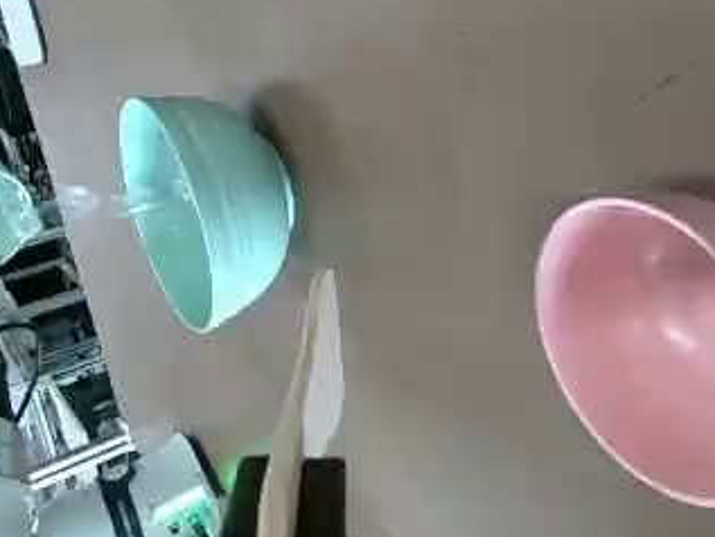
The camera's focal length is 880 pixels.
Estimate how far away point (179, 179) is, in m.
0.786
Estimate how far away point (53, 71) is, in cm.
145.6
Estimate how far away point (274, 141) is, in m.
0.721
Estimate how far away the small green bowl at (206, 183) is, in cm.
67.5
